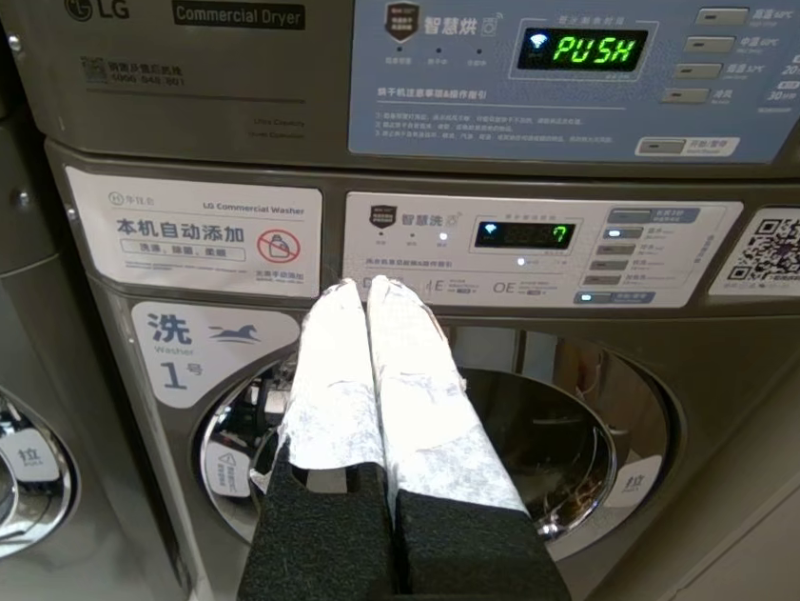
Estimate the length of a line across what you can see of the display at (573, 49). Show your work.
True size ≈ 6.8 cm
Edge pixels: (522, 48), (642, 51)
Apparent size = √((642 - 522)² + (51 - 48)²) = 120 px
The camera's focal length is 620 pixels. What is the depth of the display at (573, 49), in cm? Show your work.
Depth = focal length · true size / apparent size = 620 · 6.8 / 120 = 35.1 cm
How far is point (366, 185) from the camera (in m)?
0.422
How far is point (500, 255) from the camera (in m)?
0.456
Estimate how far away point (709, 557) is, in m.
0.804
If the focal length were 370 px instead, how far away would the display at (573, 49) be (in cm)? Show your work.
Depth = focal length · true size / apparent size = 370 · 6.8 / 120 = 21.0 cm
